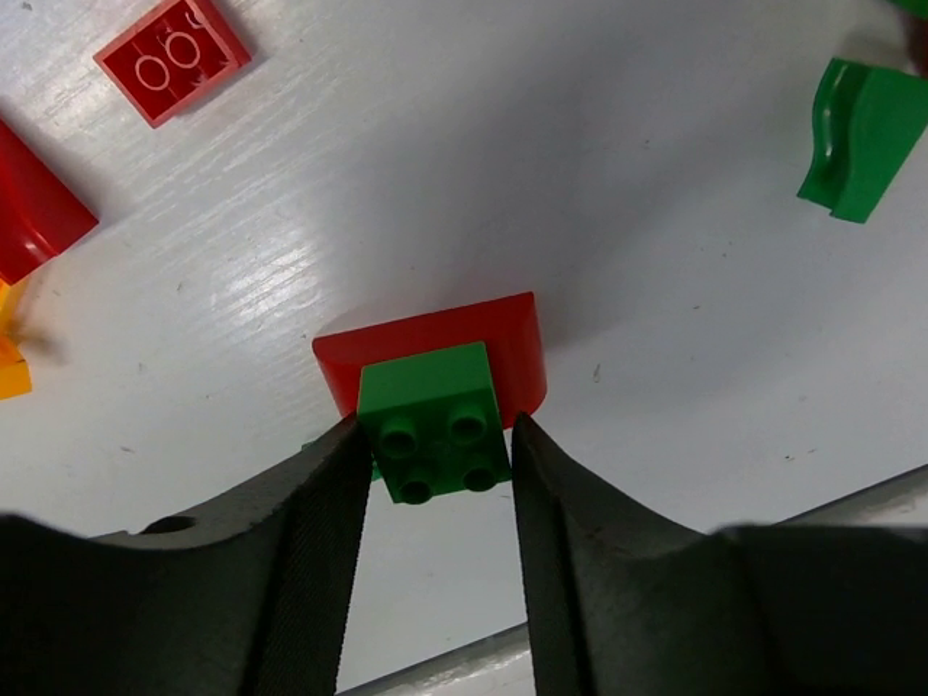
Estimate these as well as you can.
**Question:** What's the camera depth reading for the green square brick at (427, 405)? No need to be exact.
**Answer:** 13 cm

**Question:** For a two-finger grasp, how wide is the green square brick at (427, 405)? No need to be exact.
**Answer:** 3 cm

